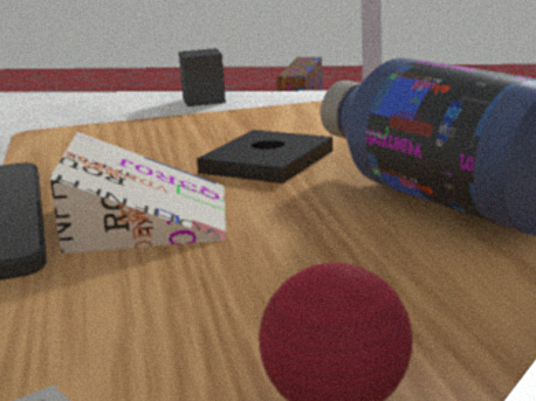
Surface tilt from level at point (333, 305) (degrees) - 37 deg
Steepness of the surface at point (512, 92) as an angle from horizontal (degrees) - 23 deg
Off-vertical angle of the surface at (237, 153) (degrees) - 90 deg
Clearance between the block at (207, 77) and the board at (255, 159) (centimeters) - 11.6 centimetres
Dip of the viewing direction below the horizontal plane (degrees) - 20 deg
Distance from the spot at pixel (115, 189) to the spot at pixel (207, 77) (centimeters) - 25.3 centimetres
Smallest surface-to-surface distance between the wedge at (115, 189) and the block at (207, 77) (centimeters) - 18.7 centimetres
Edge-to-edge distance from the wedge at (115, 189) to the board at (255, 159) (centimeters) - 1.3 centimetres
